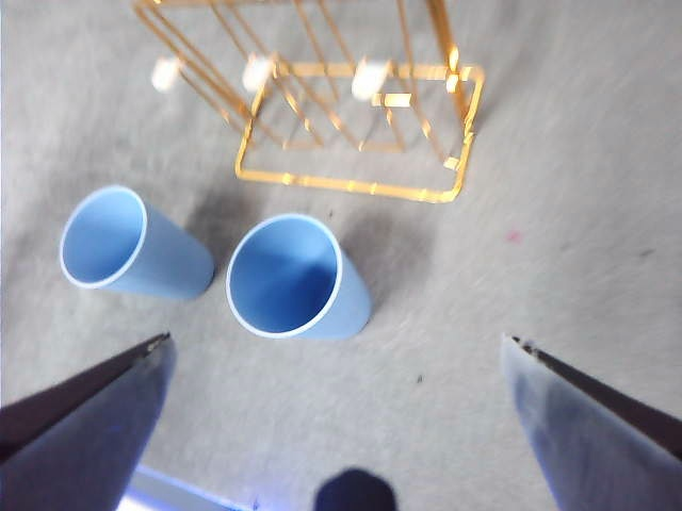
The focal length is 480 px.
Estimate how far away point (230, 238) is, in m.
0.46
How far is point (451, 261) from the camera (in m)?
0.38
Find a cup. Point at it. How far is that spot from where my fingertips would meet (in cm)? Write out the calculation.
Where the fingertips would meet: at (349, 346), depth ≈ 13.4 cm
Cup: at (292, 282), depth ≈ 38.7 cm
Ahead = object depth − fingertip depth = 38.7 − 13.4 = 25.3 cm
Right of the fingertips ≈ -4.6 cm
Down from the fingertips ≈ -0.3 cm
Straight-line distance = √(ahead² + right² + down²) = √(25.3² + (-4.6)² + (-0.3)²) = 25.7 cm
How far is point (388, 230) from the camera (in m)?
0.41
